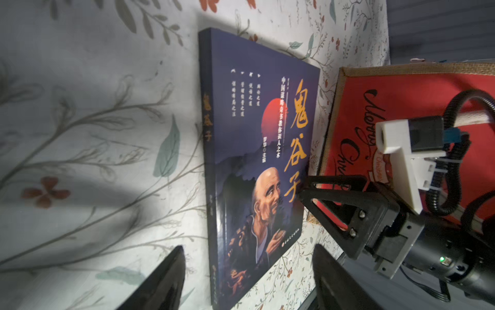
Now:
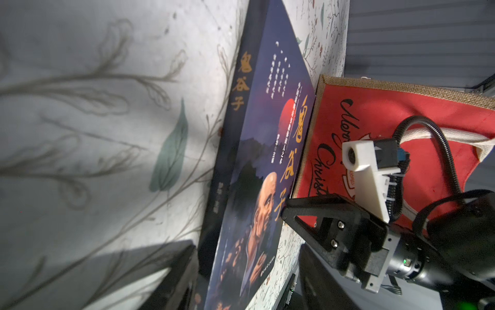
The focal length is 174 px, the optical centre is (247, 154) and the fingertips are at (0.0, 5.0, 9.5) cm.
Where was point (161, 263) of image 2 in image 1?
[167, 227]
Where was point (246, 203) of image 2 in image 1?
[238, 202]
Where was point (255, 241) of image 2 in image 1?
[263, 224]
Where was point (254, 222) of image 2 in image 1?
[255, 211]
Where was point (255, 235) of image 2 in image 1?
[261, 220]
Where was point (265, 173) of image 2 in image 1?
[257, 173]
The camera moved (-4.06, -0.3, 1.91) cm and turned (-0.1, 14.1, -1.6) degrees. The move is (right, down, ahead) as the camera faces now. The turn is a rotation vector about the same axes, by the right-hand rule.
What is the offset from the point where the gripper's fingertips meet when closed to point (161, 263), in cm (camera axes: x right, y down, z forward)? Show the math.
Same point in image 1: (167, 227)
Lens distortion: small
Corrected for the turn = (167, 227) rotated by (0.1, -14.1, 1.6) degrees = (105, 236)
Parallax in x = 105 − 161 = -56 px
Pixels from centre = 105 − 247 = -142 px
Depth = (focal length × move right − pixels from centre × move ahead) ÷ parallax = (174 × (-4.06) − (-142) × 1.91) ÷ (-56) = (-706.44 − (-271.22)) ÷ (-56) = -435.22 ÷ (-56) = 7.8 cm
Right of the camera ≈ -3.9 cm
Down from the camera ≈ 4.5 cm
Offset = (right, down, depth) − fingertips = (-3.9, 4.5, 7.8) − (0.0, 5.0, 9.5) = (-3.9, -0.5, -1.7) cm
Between the fingers? maybe
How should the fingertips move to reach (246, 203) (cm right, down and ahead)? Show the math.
Same point in image 1: (238, 202)
Lens distortion: small
Corrected for the turn = (238, 202) rotated by (0.1, -14.1, 1.6) degrees = (192, 203)
Parallax in x = 192 − 246 = -54 px
Pixels from centre = 192 − 247 = -55 px
Depth = (focal length × move right − pixels from centre × move ahead) ÷ parallax = (174 × (-4.06) − (-55) × 1.91) ÷ (-54) = (-706.44 − (-105.05)) ÷ (-54) = -601.39 ÷ (-54) = 11.1 cm
Right of the camera ≈ -0.1 cm
Down from the camera ≈ 2.9 cm
Offset = (right, down, depth) − fingertips = (-0.1, 2.9, 11.1) − (0.0, 5.0, 9.5) = (-0.1, -2.1, 1.6) cm
Between the fingers? no
